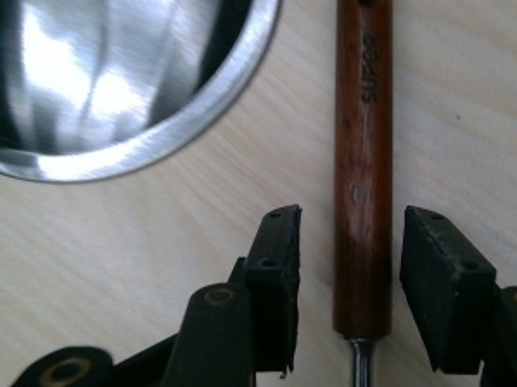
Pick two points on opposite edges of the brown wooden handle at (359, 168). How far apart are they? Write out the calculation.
True size ≈ 1.4 cm
Edges: (335, 168), (390, 168)
Size in pixels = 390 − 335 = 55 px
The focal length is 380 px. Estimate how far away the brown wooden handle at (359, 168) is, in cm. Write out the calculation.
Distance from the camera = focal length × true size ÷ size in pixels = 380 × 1.4 ÷ 55 = 9.7 cm
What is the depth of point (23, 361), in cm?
12.8
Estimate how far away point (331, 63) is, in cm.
13.3
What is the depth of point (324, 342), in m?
0.125
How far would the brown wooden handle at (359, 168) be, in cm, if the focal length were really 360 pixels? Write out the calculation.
Distance from the camera = focal length × true size ÷ size in pixels = 360 × 1.4 ÷ 55 = 9.2 cm
